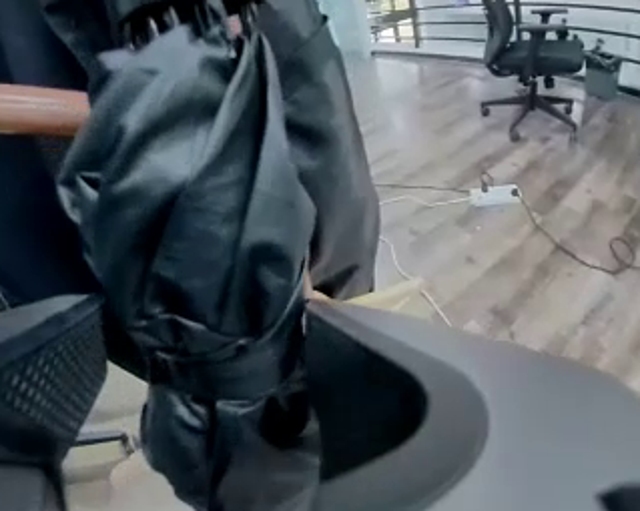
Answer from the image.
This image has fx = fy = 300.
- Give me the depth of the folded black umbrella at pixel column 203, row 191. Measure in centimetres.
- 7.5 centimetres
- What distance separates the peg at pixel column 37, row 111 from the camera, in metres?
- 0.066 metres
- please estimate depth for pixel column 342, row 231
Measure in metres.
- 0.232 metres
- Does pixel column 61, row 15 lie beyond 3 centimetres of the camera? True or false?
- true
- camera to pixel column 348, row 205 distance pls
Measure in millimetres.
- 218 millimetres
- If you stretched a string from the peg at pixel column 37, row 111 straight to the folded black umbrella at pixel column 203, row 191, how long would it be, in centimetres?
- 7.4 centimetres
